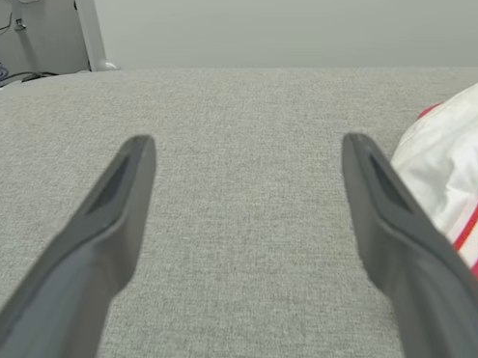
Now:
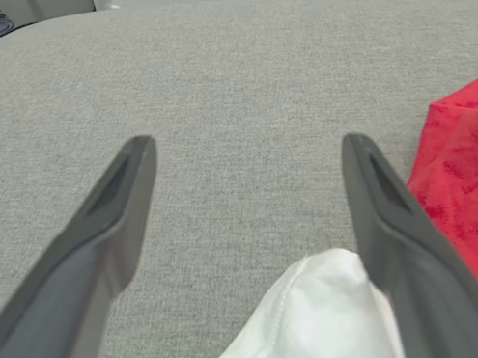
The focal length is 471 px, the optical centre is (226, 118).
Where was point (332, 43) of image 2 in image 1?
[316, 121]
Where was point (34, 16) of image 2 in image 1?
[29, 66]
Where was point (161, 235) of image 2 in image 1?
[136, 315]
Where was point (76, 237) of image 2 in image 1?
on the gripper
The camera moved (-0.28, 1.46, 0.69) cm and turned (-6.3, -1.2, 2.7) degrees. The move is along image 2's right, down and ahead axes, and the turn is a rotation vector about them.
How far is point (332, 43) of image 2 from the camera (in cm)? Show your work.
Same point in image 1: (316, 121)
Lens distortion: small
Corrected for the turn = (316, 121) rotated by (6.3, 1.2, -2.7) degrees = (326, 64)
Disparity in y = 64 - 43 = 21 px
Pixels from centre = 64 - 118 = -54 px
Depth = (focal length * move down - pixels from centre * move ahead) / disparity = (471 * 1.46 - (-54) * 0.69) / 21 = (687.66 - (-37.26)) / 21 = 724.92 / 21 = 34.5 cm
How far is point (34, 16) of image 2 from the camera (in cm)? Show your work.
Same point in image 1: (29, 66)
Lens distortion: small
Corrected for the turn = (29, 66) rotated by (6.3, 1.2, -2.7) degrees = (34, 23)
Disparity in y = 23 - 16 = 7 px, too small to triangulate
Depth ~ 134.4 cm
